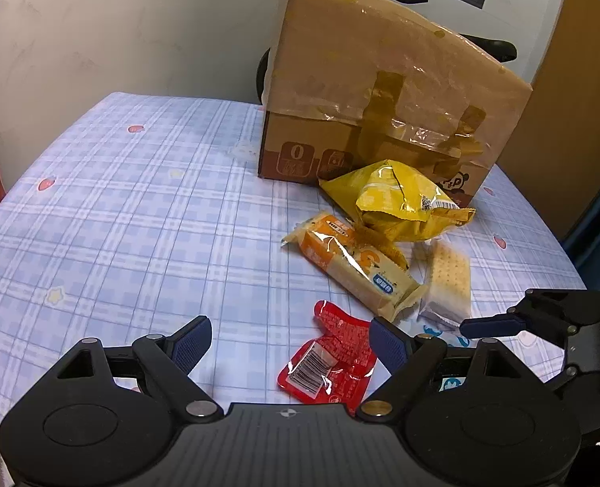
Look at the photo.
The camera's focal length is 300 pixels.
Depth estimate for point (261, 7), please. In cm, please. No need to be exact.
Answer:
107 cm.
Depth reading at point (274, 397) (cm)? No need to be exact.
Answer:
17 cm.
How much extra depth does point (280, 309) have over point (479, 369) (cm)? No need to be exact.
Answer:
15 cm.
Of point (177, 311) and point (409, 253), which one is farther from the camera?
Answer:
Point (409, 253).
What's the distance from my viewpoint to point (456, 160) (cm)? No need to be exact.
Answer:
31 cm.
